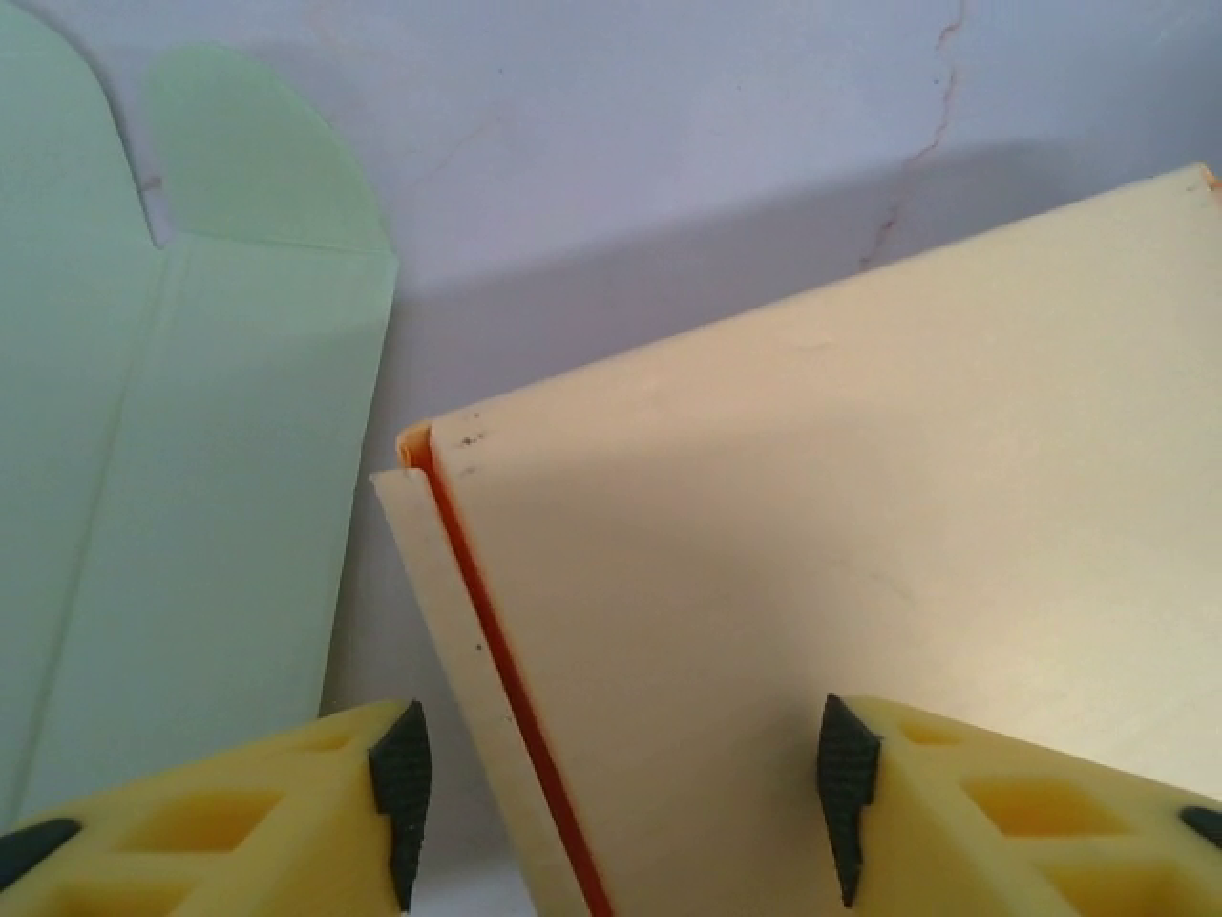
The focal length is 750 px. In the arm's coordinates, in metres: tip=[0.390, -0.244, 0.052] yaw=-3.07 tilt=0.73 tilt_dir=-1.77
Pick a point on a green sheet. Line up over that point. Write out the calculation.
Green sheet: at (188, 381)
Where the gripper would land: (624, 737)
Offset right in the picture ≈ -0.066 m
Offset up in the picture ≈ 0.055 m
Picture right, in the arm's axes = (cos(yaw), sin(yaw)) = (cos(-3.07), sin(-3.07)) = (-0.997, -0.072)
Picture up, in the arm's axes = (-sin(yaw), cos(yaw)) = (0.072, -0.997)
Move = offset right × picture right + offset up × picture up = -0.066 × (-0.997, -0.072) + 0.055 × (0.072, -0.997) = (0.070, -0.050) m
Target = tip + move = (0.390, -0.244) + (0.070, -0.050) = (0.460, -0.294) m
Length of the move = √(0.070² + (-0.050)²) = 0.086 m
Lined up already (within 0.02 m)? 0.086 ≥ 0.02, so no
